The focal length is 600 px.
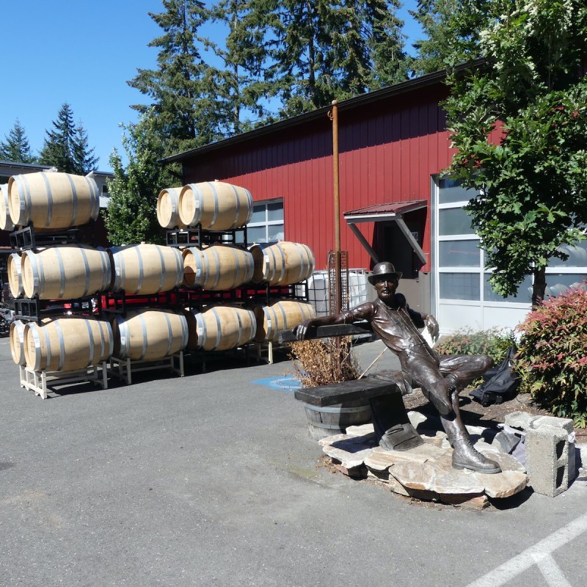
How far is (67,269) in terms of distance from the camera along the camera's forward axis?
28.8ft

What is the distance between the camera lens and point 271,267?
1142cm

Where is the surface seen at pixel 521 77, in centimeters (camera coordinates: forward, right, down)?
(715, 269, -255)

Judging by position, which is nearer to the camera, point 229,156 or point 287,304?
point 287,304

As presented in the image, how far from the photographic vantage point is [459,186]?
12.7 meters

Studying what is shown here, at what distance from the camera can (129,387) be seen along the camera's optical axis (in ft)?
31.6

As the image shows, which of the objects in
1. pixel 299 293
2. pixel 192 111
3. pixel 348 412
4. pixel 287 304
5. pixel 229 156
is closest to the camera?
pixel 348 412

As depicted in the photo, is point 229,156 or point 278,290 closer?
point 278,290

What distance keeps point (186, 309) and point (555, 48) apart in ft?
23.7

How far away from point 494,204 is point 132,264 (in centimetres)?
552

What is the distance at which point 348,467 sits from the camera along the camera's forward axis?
5230 millimetres

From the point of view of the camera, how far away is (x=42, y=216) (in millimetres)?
8945

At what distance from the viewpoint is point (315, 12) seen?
95.1 feet

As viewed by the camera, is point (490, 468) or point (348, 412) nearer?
point (490, 468)

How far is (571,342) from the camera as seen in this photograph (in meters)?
6.15

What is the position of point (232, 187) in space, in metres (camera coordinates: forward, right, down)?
(11.10, -1.11, -1.95)

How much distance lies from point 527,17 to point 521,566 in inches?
226

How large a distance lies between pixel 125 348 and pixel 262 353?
360 cm

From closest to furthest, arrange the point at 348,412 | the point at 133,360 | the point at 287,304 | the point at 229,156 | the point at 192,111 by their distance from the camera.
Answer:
the point at 348,412 < the point at 133,360 < the point at 287,304 < the point at 229,156 < the point at 192,111

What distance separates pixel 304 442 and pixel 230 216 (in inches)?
221

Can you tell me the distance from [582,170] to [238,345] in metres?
6.40

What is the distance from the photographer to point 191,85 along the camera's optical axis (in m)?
31.3

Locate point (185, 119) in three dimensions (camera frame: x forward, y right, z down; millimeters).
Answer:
(31891, -5706, -9148)
